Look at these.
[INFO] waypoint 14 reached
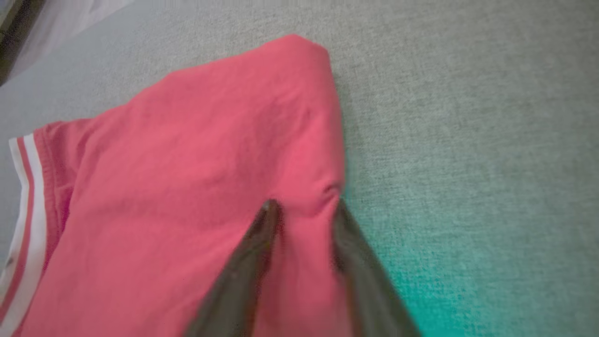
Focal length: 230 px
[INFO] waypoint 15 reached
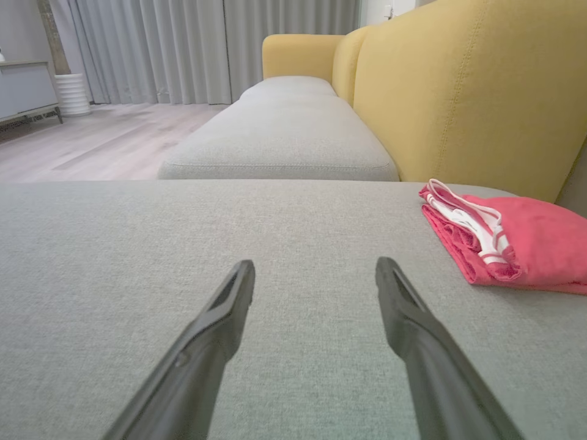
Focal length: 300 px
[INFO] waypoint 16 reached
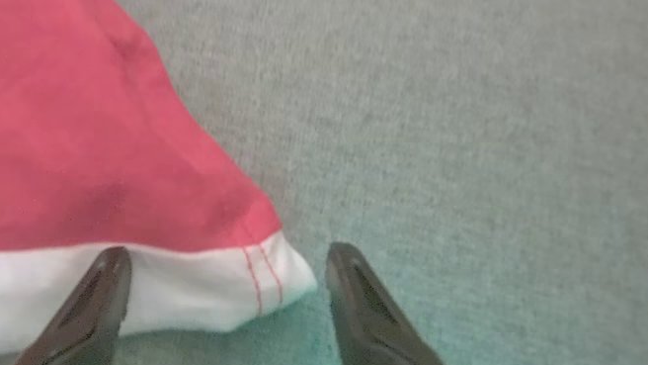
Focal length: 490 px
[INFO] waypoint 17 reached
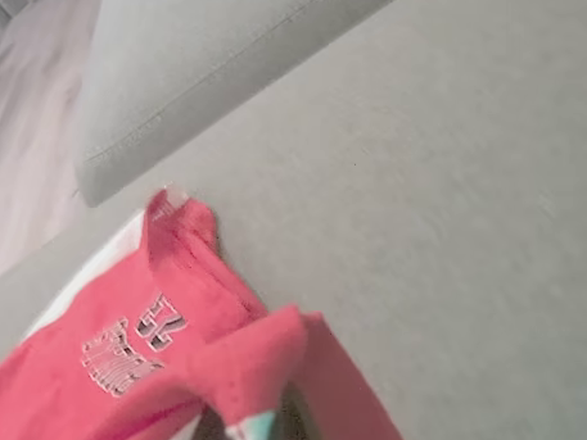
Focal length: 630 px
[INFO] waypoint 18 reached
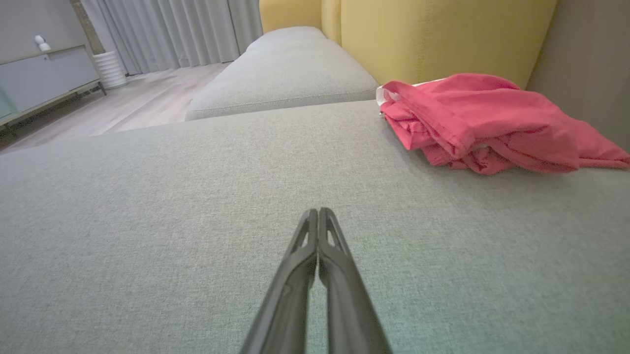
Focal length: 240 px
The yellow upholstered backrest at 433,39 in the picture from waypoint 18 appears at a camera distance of 50.8 cm.
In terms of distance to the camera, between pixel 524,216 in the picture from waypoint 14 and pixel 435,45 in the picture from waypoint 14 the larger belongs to pixel 435,45 in the picture from waypoint 14.
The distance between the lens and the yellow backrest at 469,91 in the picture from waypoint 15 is 52.9 cm.
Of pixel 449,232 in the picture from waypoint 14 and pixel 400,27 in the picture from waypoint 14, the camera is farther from pixel 400,27 in the picture from waypoint 14.
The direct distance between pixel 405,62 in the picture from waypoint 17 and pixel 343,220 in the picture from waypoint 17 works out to 10.8 cm.
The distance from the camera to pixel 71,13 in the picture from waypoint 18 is 241.3 cm.
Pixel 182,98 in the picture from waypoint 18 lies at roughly 203.5 cm from the camera.
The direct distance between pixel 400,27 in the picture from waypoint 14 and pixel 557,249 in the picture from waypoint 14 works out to 12.4 cm.
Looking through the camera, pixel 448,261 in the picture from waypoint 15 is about 27.3 cm away.
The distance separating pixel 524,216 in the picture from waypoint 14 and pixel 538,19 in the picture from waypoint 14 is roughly 9.6 cm.
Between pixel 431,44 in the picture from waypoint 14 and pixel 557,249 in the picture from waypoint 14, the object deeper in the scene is pixel 431,44 in the picture from waypoint 14.
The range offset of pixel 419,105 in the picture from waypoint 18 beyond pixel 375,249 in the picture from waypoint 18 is 4.6 cm.
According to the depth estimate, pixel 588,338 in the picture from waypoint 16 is 13.4 cm from the camera.
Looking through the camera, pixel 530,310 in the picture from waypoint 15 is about 22.3 cm away.
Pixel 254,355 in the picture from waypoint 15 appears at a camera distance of 19.2 cm.
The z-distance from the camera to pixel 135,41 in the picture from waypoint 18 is 312.9 cm.
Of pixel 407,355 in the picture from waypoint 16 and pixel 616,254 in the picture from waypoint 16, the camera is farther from pixel 616,254 in the picture from waypoint 16.
